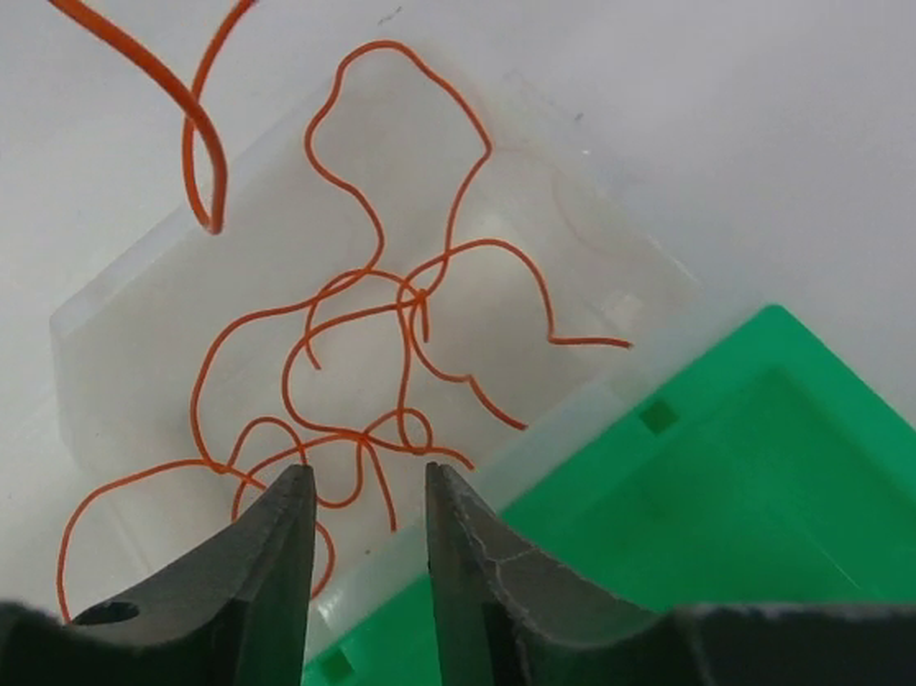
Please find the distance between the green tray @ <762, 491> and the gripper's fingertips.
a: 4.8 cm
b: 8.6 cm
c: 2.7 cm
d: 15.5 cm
b: 8.6 cm
